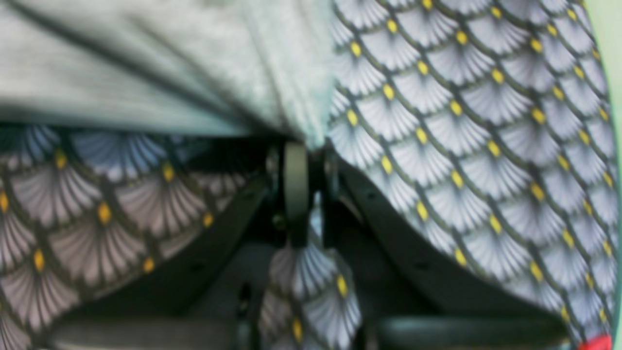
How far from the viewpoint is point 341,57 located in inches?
5.32

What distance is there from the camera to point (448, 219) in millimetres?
128

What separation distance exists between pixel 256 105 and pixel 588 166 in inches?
7.17

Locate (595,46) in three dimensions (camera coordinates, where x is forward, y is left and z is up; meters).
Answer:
(0.158, -0.172, 0.078)

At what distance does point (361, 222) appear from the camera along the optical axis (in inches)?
2.93

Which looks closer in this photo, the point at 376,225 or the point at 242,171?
the point at 376,225

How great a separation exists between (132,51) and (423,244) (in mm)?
119

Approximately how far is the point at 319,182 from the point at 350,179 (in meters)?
0.01

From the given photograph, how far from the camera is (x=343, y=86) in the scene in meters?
0.13

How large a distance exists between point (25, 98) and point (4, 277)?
65mm

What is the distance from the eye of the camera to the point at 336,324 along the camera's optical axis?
0.365ft

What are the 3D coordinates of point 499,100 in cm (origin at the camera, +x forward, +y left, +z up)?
(14.3, -10.2, 4.0)

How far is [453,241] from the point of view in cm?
12.6

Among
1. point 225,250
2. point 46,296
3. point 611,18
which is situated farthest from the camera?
point 611,18

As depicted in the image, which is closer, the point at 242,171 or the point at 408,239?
the point at 408,239

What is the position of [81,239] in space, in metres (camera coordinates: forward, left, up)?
(0.101, 0.088, -0.024)

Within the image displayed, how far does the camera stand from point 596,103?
15.4 centimetres

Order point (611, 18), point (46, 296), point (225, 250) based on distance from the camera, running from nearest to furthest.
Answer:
point (225, 250), point (46, 296), point (611, 18)

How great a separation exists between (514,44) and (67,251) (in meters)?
0.24

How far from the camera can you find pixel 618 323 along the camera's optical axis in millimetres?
135

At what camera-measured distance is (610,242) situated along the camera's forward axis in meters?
0.14

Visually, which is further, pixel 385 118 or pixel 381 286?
pixel 385 118
